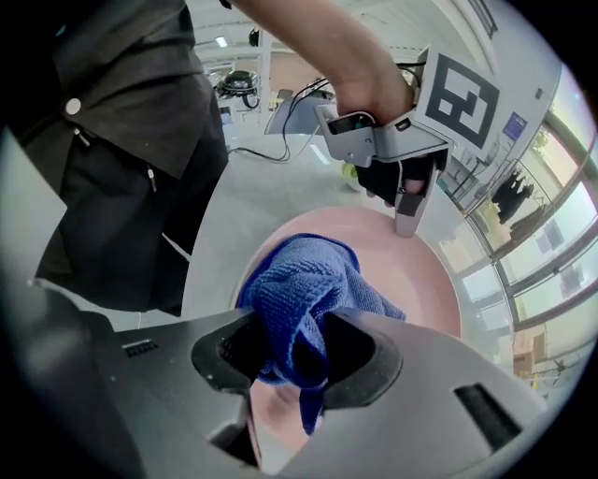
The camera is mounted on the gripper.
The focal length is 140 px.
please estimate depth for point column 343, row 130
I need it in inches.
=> 4.6 inches.
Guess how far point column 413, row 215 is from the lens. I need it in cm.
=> 12.9 centimeters.
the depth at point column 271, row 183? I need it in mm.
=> 230 millimeters.
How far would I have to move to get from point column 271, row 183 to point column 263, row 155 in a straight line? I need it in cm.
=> 9.0 centimeters.
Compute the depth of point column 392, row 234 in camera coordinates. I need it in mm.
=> 166 millimeters.
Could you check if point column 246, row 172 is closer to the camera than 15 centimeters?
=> No.
